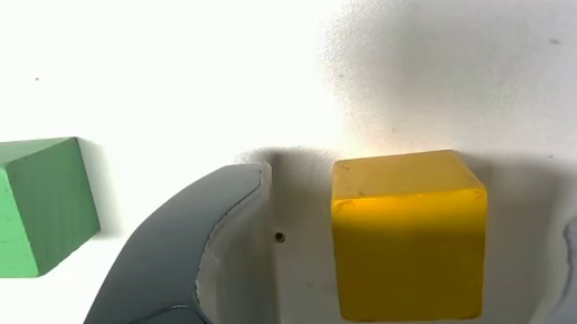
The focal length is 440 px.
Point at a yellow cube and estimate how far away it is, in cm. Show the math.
Location: (408, 247)
Endpoints: (333, 241), (485, 233)
Size in the image = sqrt((485 - 333)**2 + (241 - 233)**2) = 152 px
True size ~ 4.0 cm
Distance from the camera = focal length * true size / size in the image = 440 * 4.0 / 152 = 11.6 cm
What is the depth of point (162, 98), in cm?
15.6
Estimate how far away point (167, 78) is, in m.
0.154
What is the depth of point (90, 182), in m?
0.174
